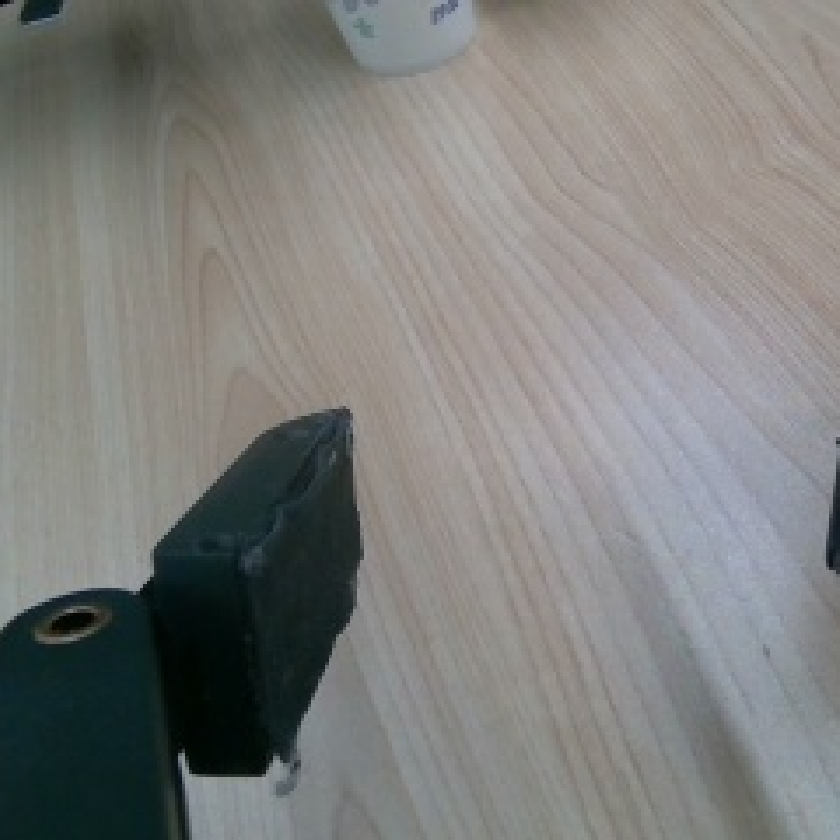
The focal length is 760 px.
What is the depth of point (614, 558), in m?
0.18
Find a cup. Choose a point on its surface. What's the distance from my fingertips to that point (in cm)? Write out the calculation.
Where the fingertips would meet: at (593, 478), depth: about 11.2 cm
Cup: at (407, 36), depth: about 29.5 cm
Forward = object depth - fingertip depth = 29.5 - 11.2 = 18.3 cm
Right of the fingertips: about -5.7 cm
Down from the fingertips: about -15.9 cm
Distance = sqrt(forward^2 + right^2 + down^2) = sqrt(18.3^2 + (-5.7)^2 + (-15.9)^2) = 24.9 cm
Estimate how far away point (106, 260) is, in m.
0.27
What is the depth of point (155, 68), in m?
0.34
